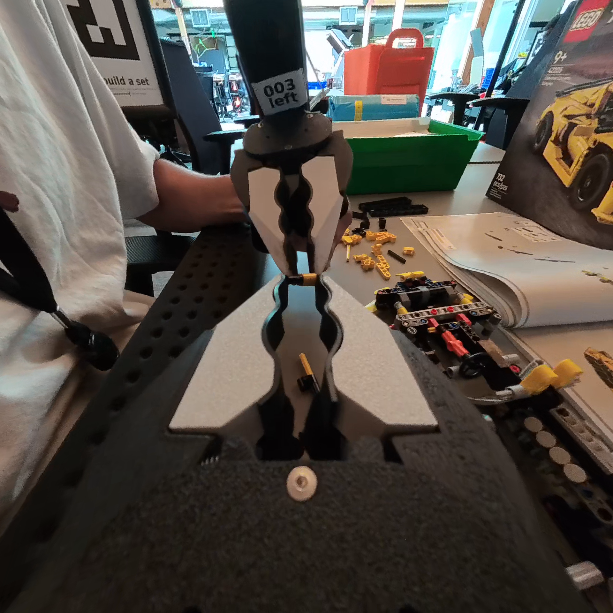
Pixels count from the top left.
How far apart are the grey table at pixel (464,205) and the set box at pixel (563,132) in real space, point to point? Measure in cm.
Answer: 14.8 cm.
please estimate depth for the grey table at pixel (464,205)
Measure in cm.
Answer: 48.4 cm.
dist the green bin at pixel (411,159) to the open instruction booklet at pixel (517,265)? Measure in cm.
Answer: 30.7 cm.
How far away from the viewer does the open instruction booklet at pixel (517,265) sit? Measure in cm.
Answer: 29.0 cm.
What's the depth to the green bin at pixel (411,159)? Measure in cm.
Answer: 48.7 cm.
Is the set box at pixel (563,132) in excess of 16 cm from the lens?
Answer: Yes.
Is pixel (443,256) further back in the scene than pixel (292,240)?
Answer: Yes.
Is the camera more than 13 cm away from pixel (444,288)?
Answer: Yes.
